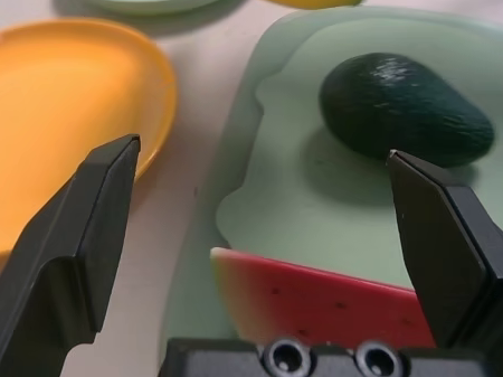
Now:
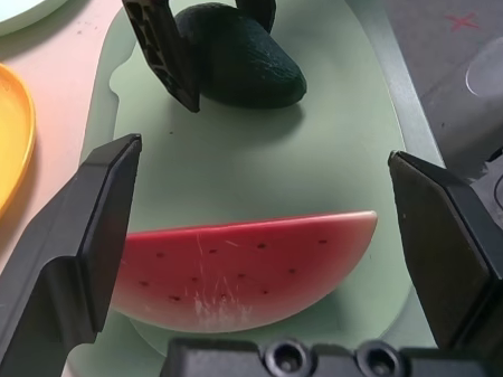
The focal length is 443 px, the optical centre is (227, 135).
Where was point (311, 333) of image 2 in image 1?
out of view
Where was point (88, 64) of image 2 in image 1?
[234, 67]
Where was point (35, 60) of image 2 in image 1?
[177, 48]
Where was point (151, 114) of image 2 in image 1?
[299, 138]
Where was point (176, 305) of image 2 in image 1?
hidden
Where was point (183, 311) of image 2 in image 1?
hidden
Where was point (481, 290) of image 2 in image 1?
on the gripper
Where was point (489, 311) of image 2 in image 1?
on the gripper
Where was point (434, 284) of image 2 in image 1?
on the gripper
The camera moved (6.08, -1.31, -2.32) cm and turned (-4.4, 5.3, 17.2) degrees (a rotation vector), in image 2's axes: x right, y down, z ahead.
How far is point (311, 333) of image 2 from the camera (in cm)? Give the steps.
Same point in image 1: out of view, so can't triangulate
Depth by eye ≈ 19.0 cm
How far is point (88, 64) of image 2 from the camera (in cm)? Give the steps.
Same point in image 1: (234, 67)
Lens distortion: small
Corrected for the turn = (234, 67) rotated by (4.4, -5.3, -17.2) degrees = (167, 39)
Parallax in x = 167 - 88 = 79 px
Pixels from centre = 167 - 227 = -60 px
Depth = (focal length × move right - pixels from centre × move ahead) / parallax = (443 × 6.08 - (-60) × (-2.32)) / 79 = (2693.44 - 139.2) / 79 = 2554.24 / 79 = 32.3 cm
